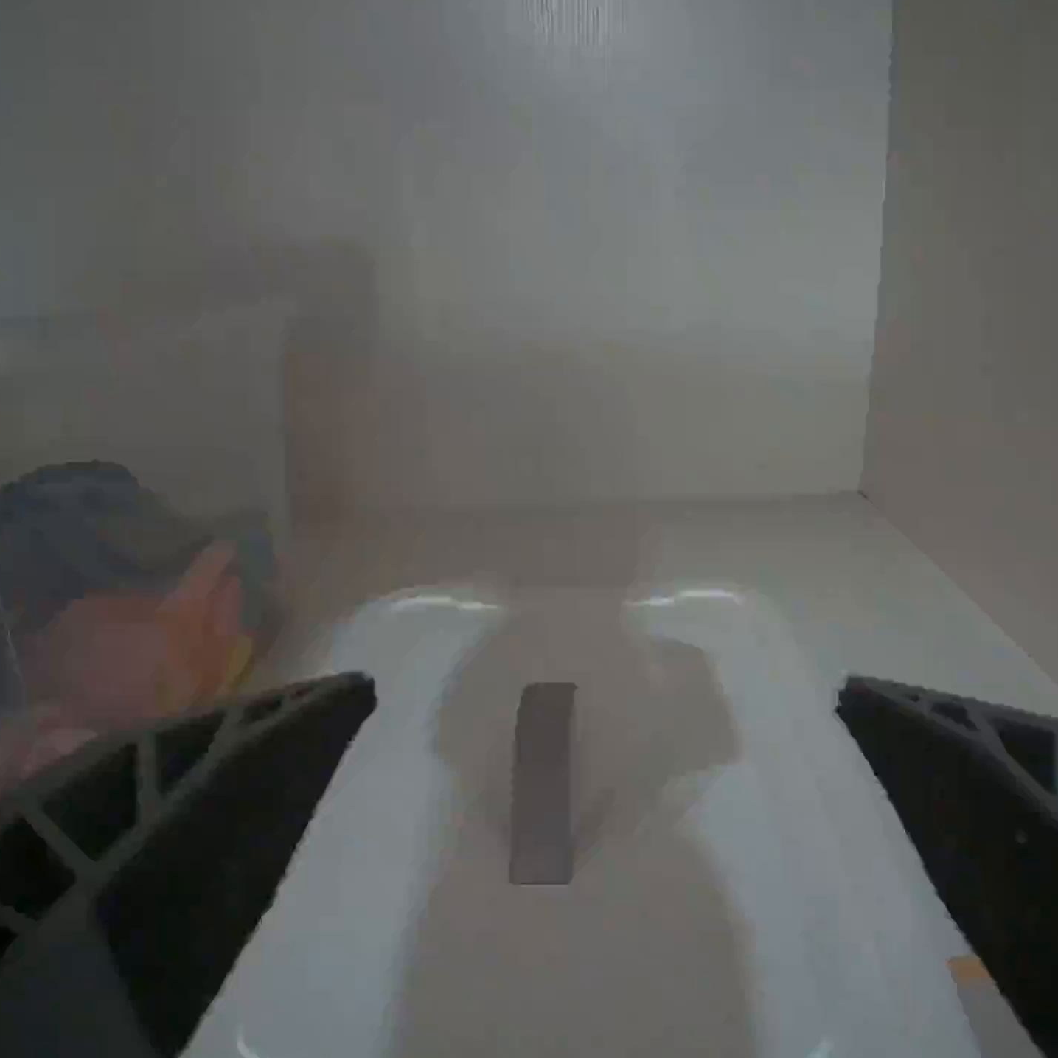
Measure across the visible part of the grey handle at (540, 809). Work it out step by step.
Actual size: about 9.3 cm
Opposite edges: (540, 886), (542, 681)
Size in pixels = sqrt((542 - 540)^2 + (886 - 681)^2) = 205 px
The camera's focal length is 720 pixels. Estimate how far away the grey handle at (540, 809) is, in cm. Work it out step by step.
Distance = focal length * actual size / size in pixels = 720 * 9.3 / 205 = 32.7 cm
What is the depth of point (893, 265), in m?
0.642
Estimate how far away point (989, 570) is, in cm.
50.0
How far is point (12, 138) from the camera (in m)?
0.584
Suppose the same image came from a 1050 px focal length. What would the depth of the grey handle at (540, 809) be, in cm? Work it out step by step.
Distance = focal length * actual size / size in pixels = 1050 * 9.3 / 205 = 47.6 cm
